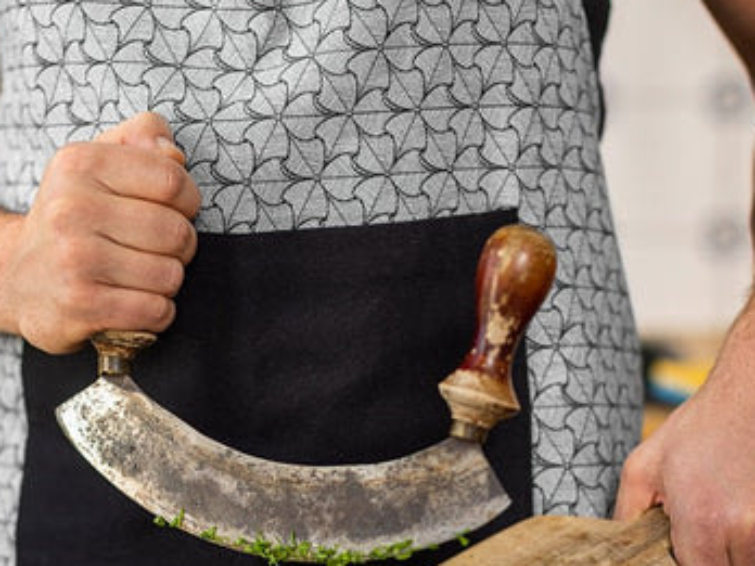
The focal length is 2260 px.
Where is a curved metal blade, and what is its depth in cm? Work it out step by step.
Pixel: (278, 486)
Edges: (70, 439), (487, 521)
Apparent size = √((487 - 70)² + (521 - 439)²) = 425 px
True size ≈ 18.3 cm
Depth = focal length · true size / apparent size = 2260 · 18.3 / 425 = 97.3 cm
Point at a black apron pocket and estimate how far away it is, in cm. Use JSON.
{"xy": [276, 402], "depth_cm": 107.1}
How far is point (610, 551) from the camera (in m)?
1.018
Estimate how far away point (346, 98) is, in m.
1.060
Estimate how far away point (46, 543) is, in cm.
112.2
